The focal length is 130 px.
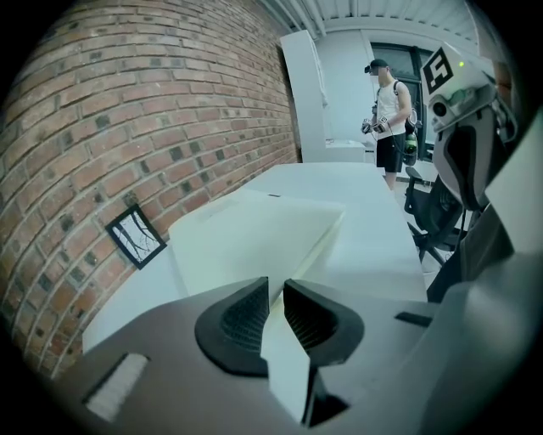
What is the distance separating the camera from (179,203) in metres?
0.379

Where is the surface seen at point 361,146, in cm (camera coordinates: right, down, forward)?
(81.3, -63.7, 95.8)

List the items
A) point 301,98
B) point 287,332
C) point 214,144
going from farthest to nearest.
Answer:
point 301,98
point 214,144
point 287,332

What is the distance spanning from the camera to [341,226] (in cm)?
26.0

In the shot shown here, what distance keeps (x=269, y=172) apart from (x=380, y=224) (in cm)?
60.0

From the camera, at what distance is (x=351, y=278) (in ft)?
0.544

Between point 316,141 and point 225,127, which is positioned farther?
point 316,141

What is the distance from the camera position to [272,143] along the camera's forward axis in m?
0.844

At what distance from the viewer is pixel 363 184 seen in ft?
1.292

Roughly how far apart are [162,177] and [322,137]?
1239 mm

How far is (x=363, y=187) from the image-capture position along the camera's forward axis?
37.8 cm

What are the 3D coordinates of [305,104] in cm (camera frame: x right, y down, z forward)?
(29.0, -99.6, 91.2)

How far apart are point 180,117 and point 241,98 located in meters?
0.381

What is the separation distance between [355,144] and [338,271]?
1.429 meters

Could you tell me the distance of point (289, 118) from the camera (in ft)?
3.438

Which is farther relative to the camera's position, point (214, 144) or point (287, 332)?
point (214, 144)

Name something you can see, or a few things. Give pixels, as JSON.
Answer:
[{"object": "brick wall", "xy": [128, 110]}, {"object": "person", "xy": [390, 110]}]

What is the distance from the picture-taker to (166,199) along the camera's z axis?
339 mm
